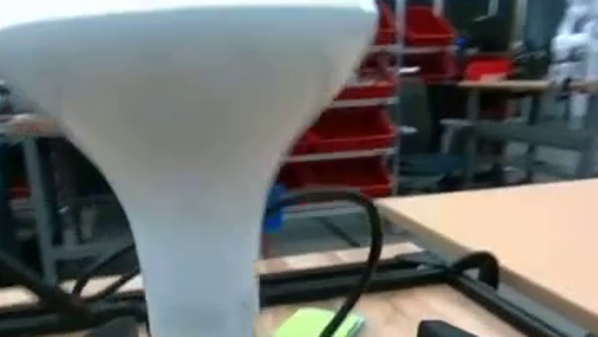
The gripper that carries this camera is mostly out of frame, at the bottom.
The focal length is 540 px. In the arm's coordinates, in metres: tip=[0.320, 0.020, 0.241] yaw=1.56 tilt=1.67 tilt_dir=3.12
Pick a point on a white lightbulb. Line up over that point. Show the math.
White lightbulb: at (180, 44)
Where the gripper would land: below the image
Gap right in the image ≈ -0.016 m
Gap up in the image ≈ 0.032 m
Image right, in the arm's axes = (cos(yaw), sin(yaw)) = (cos(1.56), sin(1.56)) = (0.011, 1.000)
Image up, in the arm's axes = (-sin(yaw), cos(yaw)) = (-1.000, 0.011)
Move = gap right × image right + gap up × image up = -0.016 × (0.011, 1.000) + 0.032 × (-1.000, 0.011) = (-0.032, -0.016) m
New position = tip + move = (0.320, 0.020) + (-0.032, -0.016) = (0.288, 0.004) m
Distance to move = √((-0.032)² + (-0.016)²) = 0.036 m
Lined up before moving (within 0.02 m)? 0.036 ≥ 0.02, so no
